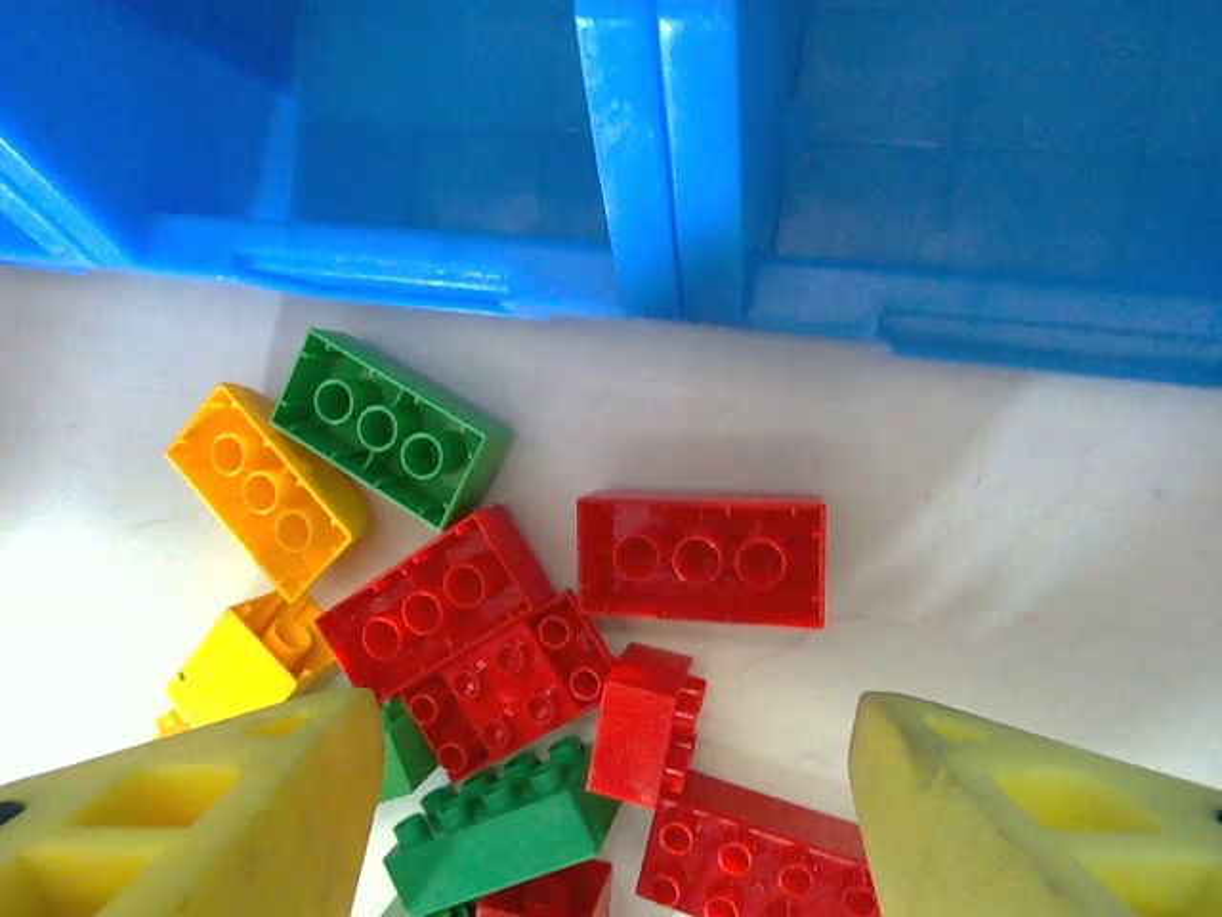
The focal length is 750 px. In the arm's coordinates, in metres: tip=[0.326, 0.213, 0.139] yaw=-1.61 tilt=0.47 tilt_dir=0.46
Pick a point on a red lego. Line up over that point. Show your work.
Red lego: at (659, 554)
Where the gripper would land: (709, 568)
Offset right in the picture ≈ -0.013 m
Offset up in the picture ≈ 0.002 m
Picture right, in the arm's axes = (cos(yaw), sin(yaw)) = (cos(-1.61), sin(-1.61)) = (-0.039, -0.999)
Picture up, in the arm's axes = (-sin(yaw), cos(yaw)) = (0.999, -0.039)
Move = offset right · picture right + offset up · picture up = -0.013 · (-0.039, -0.999) + 0.002 · (0.999, -0.039) = (0.003, 0.013) m
New position = tip + move = (0.326, 0.213) + (0.003, 0.013) = (0.329, 0.226) m
Distance to move = √(0.003² + 0.013²) = 0.013 m
Lined up already (within 0.02 m)? 0.013 < 0.02, so yes
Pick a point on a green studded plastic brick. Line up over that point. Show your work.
Green studded plastic brick: at (354, 405)
Where the gripper would land: (709, 568)
Offset right in the picture ≈ -0.102 m
Offset up in the picture ≈ 0.041 m
Picture right, in the arm's axes = (cos(yaw), sin(yaw)) = (cos(-1.61), sin(-1.61)) = (-0.039, -0.999)
Picture up, in the arm's axes = (-sin(yaw), cos(yaw)) = (0.999, -0.039)
Move = offset right · picture right + offset up · picture up = -0.102 · (-0.039, -0.999) + 0.041 · (0.999, -0.039) = (0.045, 0.100) m
New position = tip + move = (0.326, 0.213) + (0.045, 0.100) = (0.371, 0.313) m
Distance to move = √(0.045² + 0.100²) = 0.110 m
Lined up already (within 0.02 m)? 0.110 ≥ 0.02, so no
